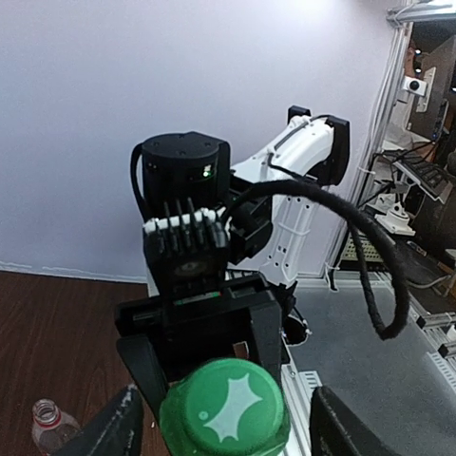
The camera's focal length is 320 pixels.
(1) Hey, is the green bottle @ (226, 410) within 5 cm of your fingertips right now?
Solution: Yep
